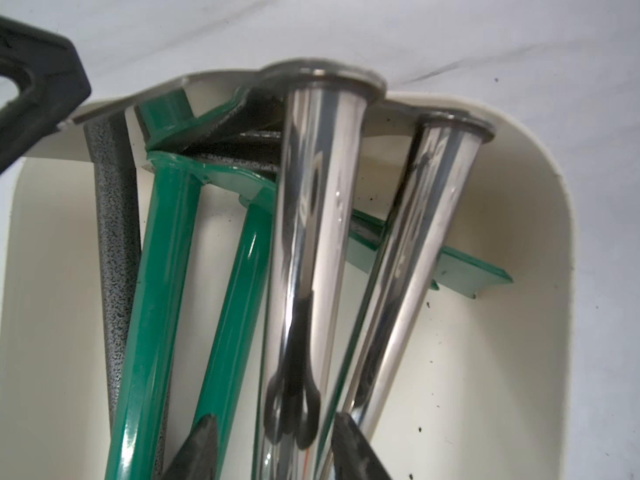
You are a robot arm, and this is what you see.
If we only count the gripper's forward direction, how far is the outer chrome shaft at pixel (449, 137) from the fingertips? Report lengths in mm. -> 49
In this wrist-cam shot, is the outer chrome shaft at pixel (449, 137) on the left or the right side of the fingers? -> right
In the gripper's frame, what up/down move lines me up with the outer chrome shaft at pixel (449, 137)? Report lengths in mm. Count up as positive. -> 78
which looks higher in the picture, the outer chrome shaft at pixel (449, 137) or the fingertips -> the outer chrome shaft at pixel (449, 137)
